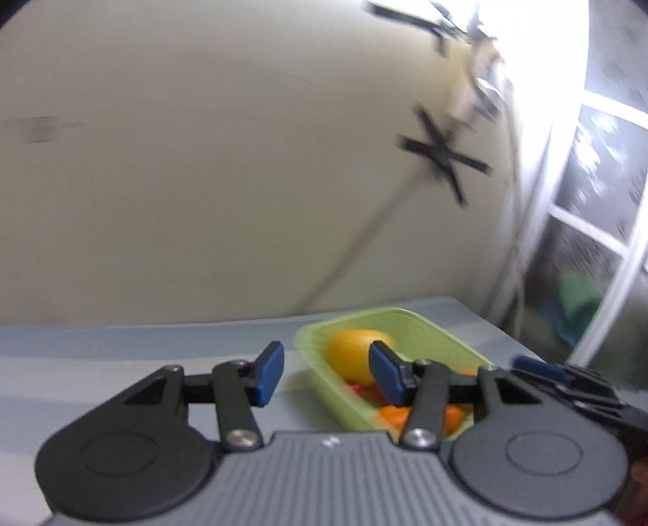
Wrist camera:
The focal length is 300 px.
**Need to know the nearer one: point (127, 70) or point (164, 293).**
point (127, 70)

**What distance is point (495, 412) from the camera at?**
2.4 inches

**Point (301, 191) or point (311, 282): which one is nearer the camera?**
point (301, 191)

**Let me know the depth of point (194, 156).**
10.1 inches

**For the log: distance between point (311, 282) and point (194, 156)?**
8.8 inches

